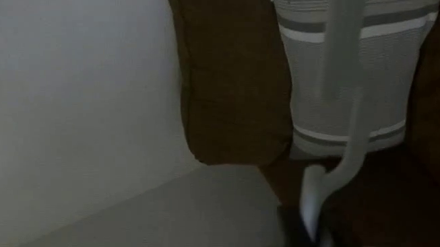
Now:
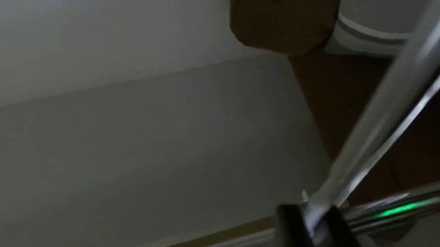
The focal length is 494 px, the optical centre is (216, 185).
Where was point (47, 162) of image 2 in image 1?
out of view
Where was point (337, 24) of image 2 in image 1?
[295, 134]
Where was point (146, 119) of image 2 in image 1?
out of view
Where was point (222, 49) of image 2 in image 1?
[189, 162]
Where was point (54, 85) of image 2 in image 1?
[20, 238]
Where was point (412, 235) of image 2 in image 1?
out of view
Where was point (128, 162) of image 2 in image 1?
out of view
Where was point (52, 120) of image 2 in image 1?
out of view
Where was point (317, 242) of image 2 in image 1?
on the gripper
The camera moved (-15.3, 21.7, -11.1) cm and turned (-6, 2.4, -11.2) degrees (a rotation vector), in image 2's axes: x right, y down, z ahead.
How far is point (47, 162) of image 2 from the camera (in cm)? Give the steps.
In image 1: out of view, so can't triangulate
Depth ≈ 164.8 cm
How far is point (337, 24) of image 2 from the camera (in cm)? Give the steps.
In image 1: (295, 134)
Lens distortion: small
With the camera's turn undone = (295, 134) rotated by (6, -2.4, 11.2) degrees = (289, 96)
Parallax in y = 96 − 24 = 72 px
Pixels from centre = 96 − 185 = -89 px
Depth = (focal length × move down − pixels from centre × move ahead) ÷ parallax = (494 × 21.7 − (-89) × (-11.1)) ÷ 72 = (10719.8 − 987.9) ÷ 72 = 9731.9 ÷ 72 = 135.2 cm
